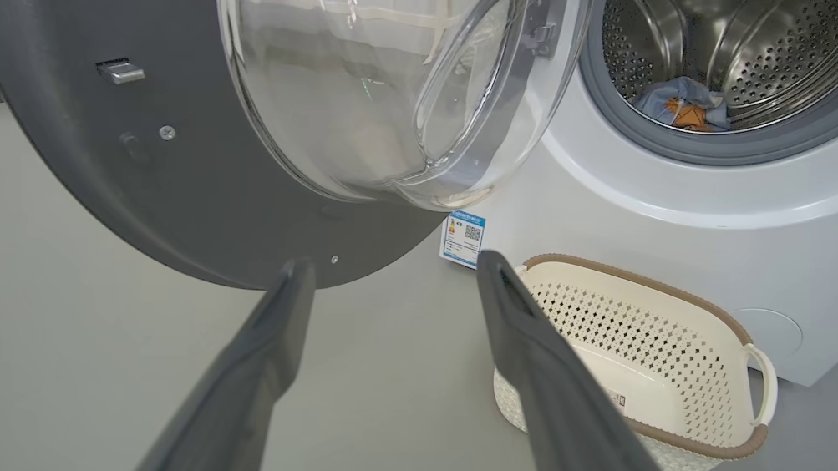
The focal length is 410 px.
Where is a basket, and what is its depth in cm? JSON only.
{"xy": [626, 286], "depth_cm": 54.4}
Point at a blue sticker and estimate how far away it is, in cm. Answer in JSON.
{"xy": [463, 237], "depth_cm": 67.7}
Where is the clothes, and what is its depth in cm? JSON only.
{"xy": [680, 109], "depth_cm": 58.2}
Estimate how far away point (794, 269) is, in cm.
46.2
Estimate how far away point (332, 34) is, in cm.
21.3
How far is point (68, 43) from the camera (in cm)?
15.7
